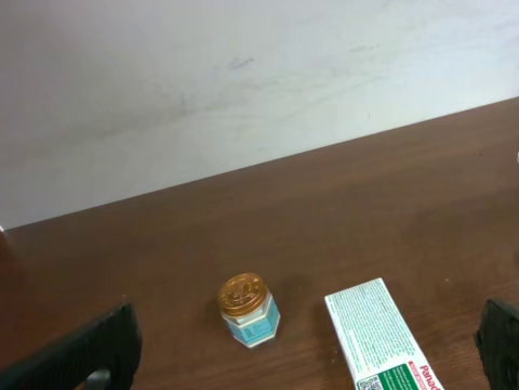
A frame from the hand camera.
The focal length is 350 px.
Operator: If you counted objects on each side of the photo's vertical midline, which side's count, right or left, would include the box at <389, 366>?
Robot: right
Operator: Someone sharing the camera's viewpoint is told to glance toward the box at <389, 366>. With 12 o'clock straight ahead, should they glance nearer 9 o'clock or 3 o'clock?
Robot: 3 o'clock
